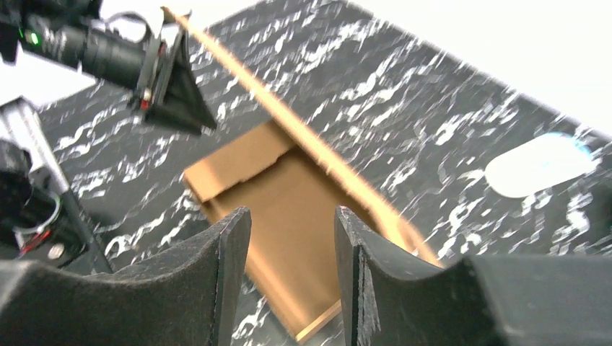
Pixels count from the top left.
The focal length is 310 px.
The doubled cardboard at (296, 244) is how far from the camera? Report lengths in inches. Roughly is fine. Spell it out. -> seventeen inches
